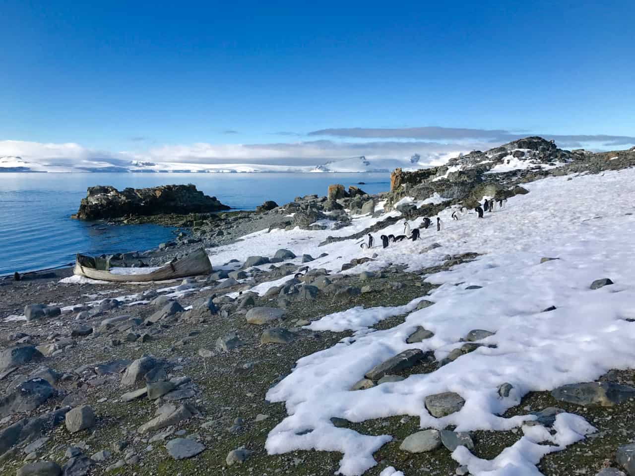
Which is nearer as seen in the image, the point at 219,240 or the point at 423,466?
the point at 423,466

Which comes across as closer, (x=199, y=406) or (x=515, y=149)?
(x=199, y=406)

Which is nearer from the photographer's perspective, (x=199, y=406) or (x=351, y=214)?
(x=199, y=406)

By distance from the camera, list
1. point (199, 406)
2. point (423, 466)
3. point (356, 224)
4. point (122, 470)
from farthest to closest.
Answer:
point (356, 224) → point (199, 406) → point (122, 470) → point (423, 466)

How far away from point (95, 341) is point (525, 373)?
32.9 feet

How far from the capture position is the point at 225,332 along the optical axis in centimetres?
938

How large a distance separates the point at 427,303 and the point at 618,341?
12.5ft

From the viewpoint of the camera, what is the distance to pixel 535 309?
744cm

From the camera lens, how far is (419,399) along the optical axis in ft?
16.9

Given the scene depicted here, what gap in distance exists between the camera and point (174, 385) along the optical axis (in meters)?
6.74

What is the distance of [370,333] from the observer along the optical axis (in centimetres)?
802

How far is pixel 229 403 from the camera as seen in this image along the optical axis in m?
5.99

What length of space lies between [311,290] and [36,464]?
731 centimetres

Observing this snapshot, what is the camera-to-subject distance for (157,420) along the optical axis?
564 centimetres

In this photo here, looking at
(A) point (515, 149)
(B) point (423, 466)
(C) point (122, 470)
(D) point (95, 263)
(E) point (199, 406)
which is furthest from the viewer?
(A) point (515, 149)

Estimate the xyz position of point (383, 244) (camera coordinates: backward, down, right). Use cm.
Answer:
(-1756, 28, 292)

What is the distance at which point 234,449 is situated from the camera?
4801mm

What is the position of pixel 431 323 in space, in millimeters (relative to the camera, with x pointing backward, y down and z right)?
(-7488, 1618, 2153)

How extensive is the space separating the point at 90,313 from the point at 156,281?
634 centimetres

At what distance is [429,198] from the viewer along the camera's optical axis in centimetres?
2867

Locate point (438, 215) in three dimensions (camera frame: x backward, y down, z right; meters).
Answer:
(-22.33, -1.24, 6.84)

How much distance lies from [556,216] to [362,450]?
50.9 feet

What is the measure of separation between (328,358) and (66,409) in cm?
435
